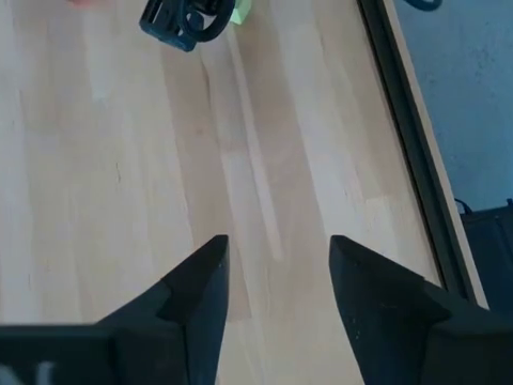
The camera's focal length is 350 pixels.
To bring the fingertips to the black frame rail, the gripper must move 200 mm to the right, 141 mm down and 195 mm forward.
